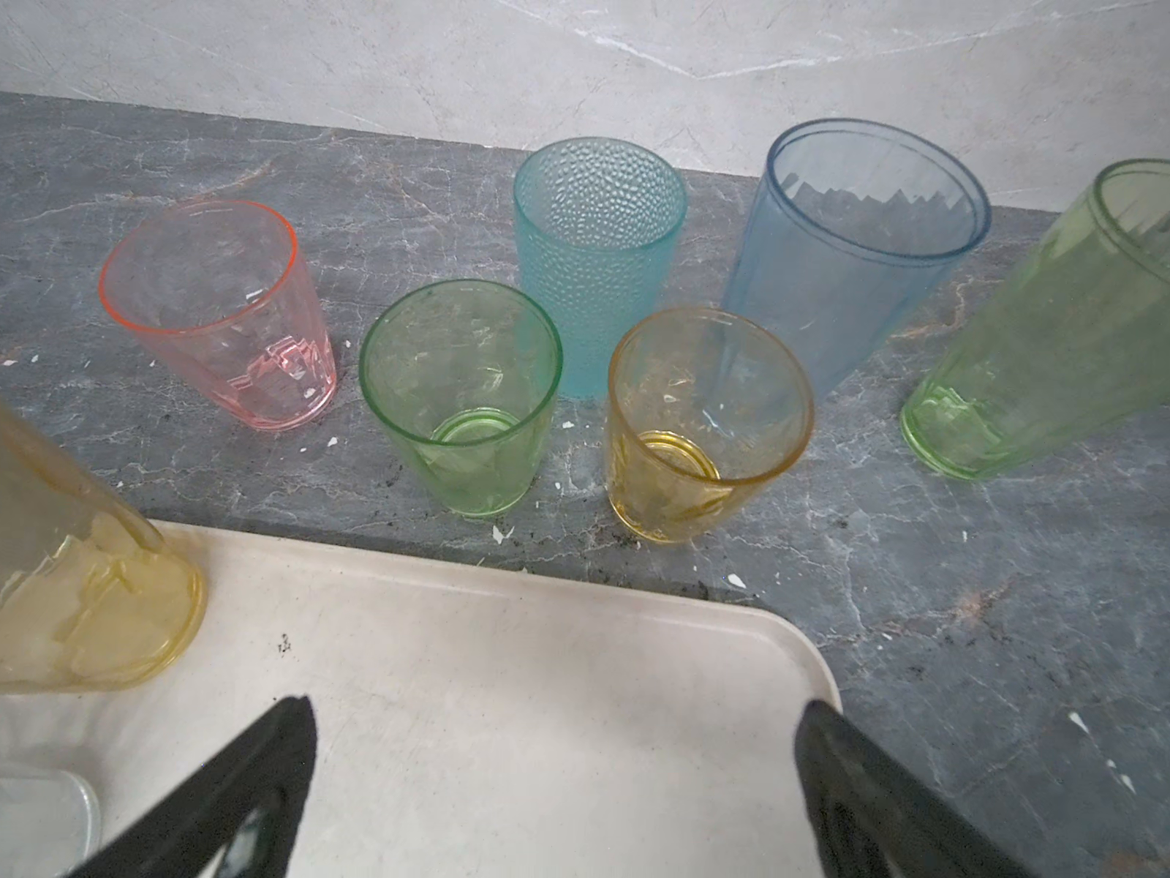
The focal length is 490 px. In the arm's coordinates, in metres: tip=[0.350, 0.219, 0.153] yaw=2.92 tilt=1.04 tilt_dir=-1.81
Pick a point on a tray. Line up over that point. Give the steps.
Tray: pixel (553, 726)
Where the gripper would land: (551, 754)
Gap right in the image ≈ 0.001 m
Gap up in the image ≈ 0.009 m
Image right, in the arm's axes = (cos(yaw), sin(yaw)) = (cos(2.92), sin(2.92)) = (-0.976, 0.220)
Image up, in the arm's axes = (-sin(yaw), cos(yaw)) = (-0.220, -0.976)
Move = gap right × image right + gap up × image up = 0.001 × (-0.976, 0.220) + 0.009 × (-0.220, -0.976) = (-0.003, -0.009) m
Target = tip + move = (0.350, 0.219) + (-0.003, -0.009) = (0.347, 0.210) m
Distance to move = √((-0.003)² + (-0.009)²) = 0.009 m
Lined up before the move (within 0.02 m)? 0.009 < 0.02, so yes
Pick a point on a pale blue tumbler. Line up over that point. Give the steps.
Pale blue tumbler: pixel (827, 272)
Where the gripper would land: (551, 754)
Gap right in the image ≈ 0.099 m
Gap up in the image ≈ 0.140 m
Image right, in the arm's axes = (cos(yaw), sin(yaw)) = (cos(2.92), sin(2.92)) = (-0.976, 0.220)
Image up, in the arm's axes = (-sin(yaw), cos(yaw)) = (-0.220, -0.976)
Move = gap right × image right + gap up × image up = 0.099 × (-0.976, 0.220) + 0.140 × (-0.220, -0.976) = (-0.127, -0.115) m
Target = tip + move = (0.350, 0.219) + (-0.127, -0.115) = (0.223, 0.104) m
Distance to move = √((-0.127)² + (-0.115)²) = 0.171 m
Lined up before the move (within 0.02 m)? 0.171 ≥ 0.02, so no
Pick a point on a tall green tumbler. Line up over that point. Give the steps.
Tall green tumbler: pixel (1144, 300)
Where the gripper would land: (551, 754)
Gap right in the image ≈ 0.213 m
Gap up in the image ≈ 0.130 m
Image right, in the arm's axes = (cos(yaw), sin(yaw)) = (cos(2.92), sin(2.92)) = (-0.976, 0.220)
Image up, in the arm's axes = (-sin(yaw), cos(yaw)) = (-0.220, -0.976)
Move = gap right × image right + gap up × image up = 0.213 × (-0.976, 0.220) + 0.130 × (-0.220, -0.976) = (-0.236, -0.080) m
Target = tip + move = (0.350, 0.219) + (-0.236, -0.080) = (0.114, 0.139) m
Distance to move = √((-0.236)² + (-0.080)²) = 0.249 m
Lined up before the move (within 0.02 m)? 0.249 ≥ 0.02, so no
